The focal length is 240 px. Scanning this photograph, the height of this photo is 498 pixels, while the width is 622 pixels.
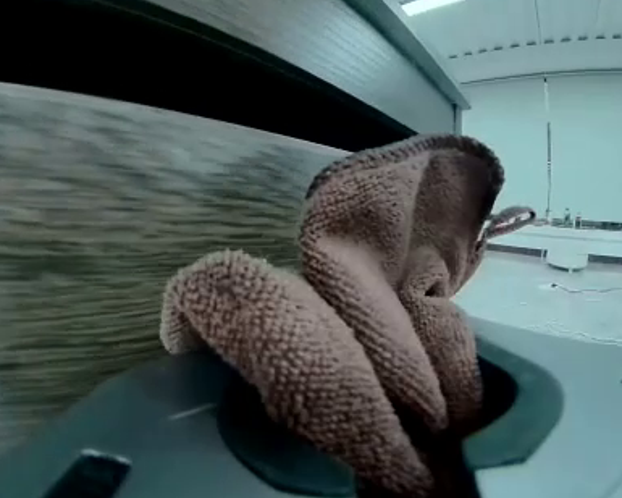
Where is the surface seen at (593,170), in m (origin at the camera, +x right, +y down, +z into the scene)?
(3.095, -0.711, 1.467)

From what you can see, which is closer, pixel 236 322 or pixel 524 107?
pixel 236 322

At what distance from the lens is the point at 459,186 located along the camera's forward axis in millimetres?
78

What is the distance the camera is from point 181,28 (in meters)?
0.05

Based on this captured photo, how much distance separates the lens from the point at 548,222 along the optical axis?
6.483ft

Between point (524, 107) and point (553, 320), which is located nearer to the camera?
point (553, 320)

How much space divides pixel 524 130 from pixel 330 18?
347.8 cm

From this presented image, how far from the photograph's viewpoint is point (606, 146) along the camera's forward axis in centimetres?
127.9

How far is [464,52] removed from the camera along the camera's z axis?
220.8cm

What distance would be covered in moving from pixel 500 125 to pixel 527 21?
137.0cm

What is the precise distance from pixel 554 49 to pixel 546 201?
2.01 meters

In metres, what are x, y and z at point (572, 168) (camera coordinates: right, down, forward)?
(2.931, -0.774, 1.657)

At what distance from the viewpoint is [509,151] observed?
87.35 inches

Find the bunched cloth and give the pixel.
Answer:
(380, 316)

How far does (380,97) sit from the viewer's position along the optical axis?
106mm

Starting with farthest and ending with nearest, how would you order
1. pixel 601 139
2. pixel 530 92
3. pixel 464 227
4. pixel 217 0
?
pixel 530 92, pixel 601 139, pixel 464 227, pixel 217 0

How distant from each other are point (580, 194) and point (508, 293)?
1857mm

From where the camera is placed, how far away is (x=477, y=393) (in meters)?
0.06
